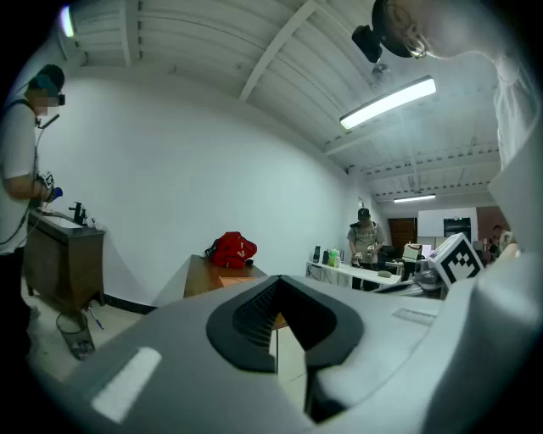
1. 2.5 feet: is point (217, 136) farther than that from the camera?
yes
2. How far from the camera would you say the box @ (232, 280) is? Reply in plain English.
It's roughly 1.9 feet from the lens.
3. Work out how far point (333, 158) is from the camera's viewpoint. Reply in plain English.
7.6 feet.
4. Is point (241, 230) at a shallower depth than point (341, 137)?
yes
